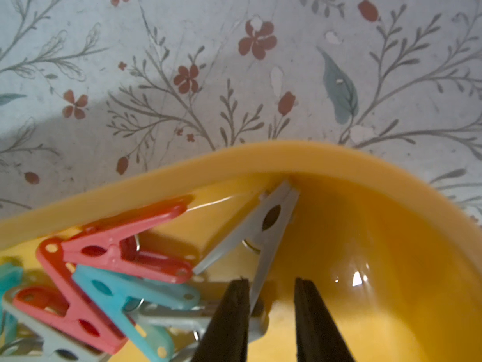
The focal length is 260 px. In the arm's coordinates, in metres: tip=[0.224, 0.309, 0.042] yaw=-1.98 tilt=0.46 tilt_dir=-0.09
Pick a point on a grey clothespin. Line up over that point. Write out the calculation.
Grey clothespin: at (259, 231)
Going straight down, the gripper lands at: (279, 267)
Error right in the image: about -0.008 m
Error up in the image: about 0.017 m
Image right, in the arm's axes = (cos(yaw), sin(yaw)) = (cos(-1.98), sin(-1.98)) = (-0.398, -0.917)
Image up, in the arm's axes = (-sin(yaw), cos(yaw)) = (0.917, -0.398)
Move = error right * image right + error up * image up = -0.008 * (-0.398, -0.917) + 0.017 * (0.917, -0.398) = (0.019, 0.001) m
Target = tip + move = (0.224, 0.309) + (0.019, 0.001) = (0.243, 0.310) m
Distance to move = sqrt(0.019^2 + 0.001^2) = 0.019 m
Lined up to begin with (within 0.02 m)? 0.019 < 0.02, so yes
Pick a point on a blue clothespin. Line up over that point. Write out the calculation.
Blue clothespin: at (114, 289)
Going straight down, the gripper lands at: (279, 267)
Error right in the image: about -0.071 m
Error up in the image: about -0.008 m
Image right, in the arm's axes = (cos(yaw), sin(yaw)) = (cos(-1.98), sin(-1.98)) = (-0.398, -0.917)
Image up, in the arm's axes = (-sin(yaw), cos(yaw)) = (0.917, -0.398)
Move = error right * image right + error up * image up = -0.071 * (-0.398, -0.917) + (-0.008) * (0.917, -0.398) = (0.021, 0.068) m
Target = tip + move = (0.224, 0.309) + (0.021, 0.068) = (0.245, 0.377) m
Distance to move = sqrt(0.021^2 + 0.068^2) = 0.071 m
Lined up to begin with (within 0.02 m)? 0.071 >= 0.02, so no
